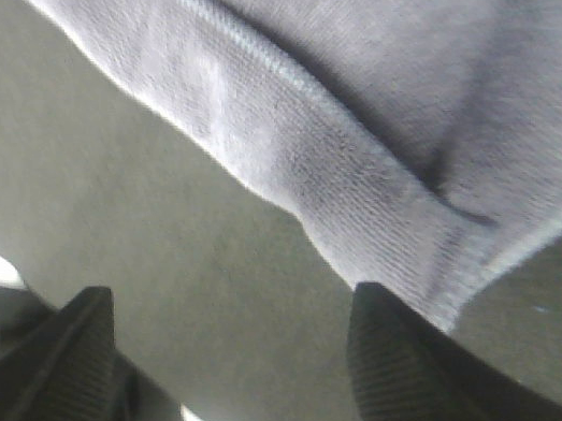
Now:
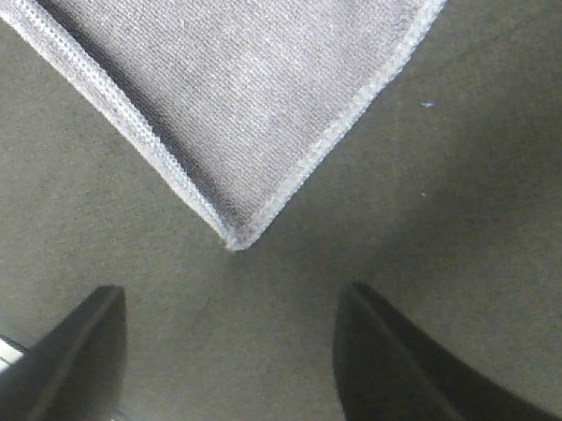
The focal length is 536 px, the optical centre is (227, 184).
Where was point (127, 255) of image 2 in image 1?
[224, 345]
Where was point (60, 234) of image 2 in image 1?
[167, 315]
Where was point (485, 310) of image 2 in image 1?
out of view
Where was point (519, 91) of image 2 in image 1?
out of view
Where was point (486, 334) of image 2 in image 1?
out of view
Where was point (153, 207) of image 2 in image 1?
[247, 317]
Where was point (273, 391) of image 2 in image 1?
out of view
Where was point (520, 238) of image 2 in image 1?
out of view
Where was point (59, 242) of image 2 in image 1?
[166, 320]
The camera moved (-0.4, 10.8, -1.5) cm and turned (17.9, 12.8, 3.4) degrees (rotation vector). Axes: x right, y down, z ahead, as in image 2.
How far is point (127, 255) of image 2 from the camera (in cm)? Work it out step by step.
Same point in image 1: (224, 345)
Lens distortion: small
Corrected for the turn = (224, 345) rotated by (-17.9, -12.8, -3.4) degrees = (108, 566)
Disparity in y = 566 − 255 = 311 px
Pixels from centre = 566 − 184 = 382 px
Depth = (focal length × move down − pixels from centre × move ahead) ÷ disparity = (536 × 10.8 − 382 × (-1.5)) ÷ 311 = (5788.8 − (-573)) ÷ 311 = 6361.8 ÷ 311 = 20.5 cm
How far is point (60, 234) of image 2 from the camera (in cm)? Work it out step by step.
Same point in image 1: (167, 315)
Lens distortion: small
Corrected for the turn = (167, 315) rotated by (-17.9, -12.8, -3.4) degrees = (36, 537)
Disparity in y = 537 − 234 = 303 px
Pixels from centre = 537 − 184 = 353 px
Depth = (focal length × move down − pixels from centre × move ahead) ÷ disparity = (536 × 10.8 − 353 × (-1.5)) ÷ 303 = (5788.8 − (-529.5)) ÷ 303 = 6318.3 ÷ 303 = 20.9 cm
